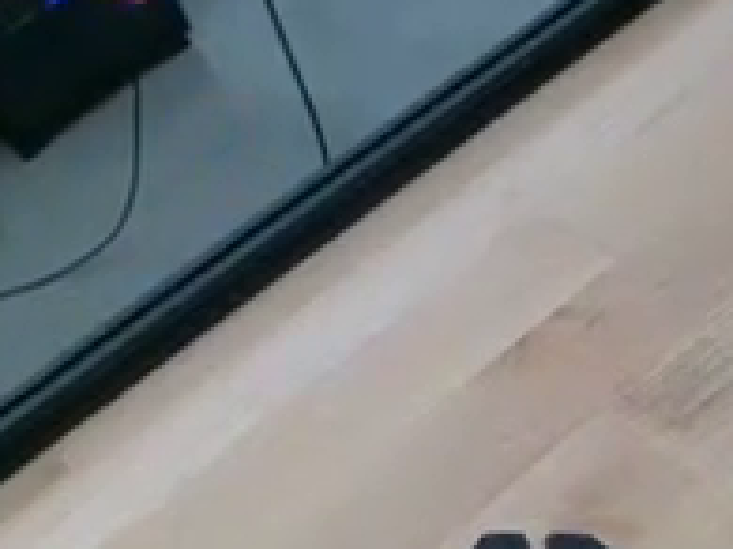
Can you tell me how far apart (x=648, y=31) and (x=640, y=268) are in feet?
0.531

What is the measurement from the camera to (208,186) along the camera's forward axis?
7.636 ft

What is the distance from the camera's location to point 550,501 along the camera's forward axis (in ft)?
1.254

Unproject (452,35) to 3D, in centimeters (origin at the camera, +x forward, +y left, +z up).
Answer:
(245.4, -17.4, 47.0)

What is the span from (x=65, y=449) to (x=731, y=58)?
324mm

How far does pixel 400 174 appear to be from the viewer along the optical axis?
53.7cm

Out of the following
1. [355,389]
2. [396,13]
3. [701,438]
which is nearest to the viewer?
[701,438]

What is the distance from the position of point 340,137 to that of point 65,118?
2.395 feet

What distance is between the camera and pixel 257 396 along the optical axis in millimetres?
465

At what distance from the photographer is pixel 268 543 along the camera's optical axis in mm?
408

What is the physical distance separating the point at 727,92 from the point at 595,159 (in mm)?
64

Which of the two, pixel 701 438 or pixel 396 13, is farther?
pixel 396 13

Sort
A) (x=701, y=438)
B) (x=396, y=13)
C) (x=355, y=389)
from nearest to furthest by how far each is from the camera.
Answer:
(x=701, y=438) < (x=355, y=389) < (x=396, y=13)

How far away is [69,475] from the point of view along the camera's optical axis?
0.467 metres

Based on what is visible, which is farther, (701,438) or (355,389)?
(355,389)

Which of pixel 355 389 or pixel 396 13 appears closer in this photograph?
pixel 355 389

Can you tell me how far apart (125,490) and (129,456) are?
0.057 ft

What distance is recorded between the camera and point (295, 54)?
8.603 feet

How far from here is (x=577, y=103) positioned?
21.29 inches

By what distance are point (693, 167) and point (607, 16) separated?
0.397 ft

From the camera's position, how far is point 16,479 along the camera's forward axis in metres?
0.475

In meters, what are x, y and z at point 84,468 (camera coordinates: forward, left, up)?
(0.467, 0.107, -0.074)

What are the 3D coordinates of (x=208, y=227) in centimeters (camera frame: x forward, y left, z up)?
(222.4, 28.2, 8.2)
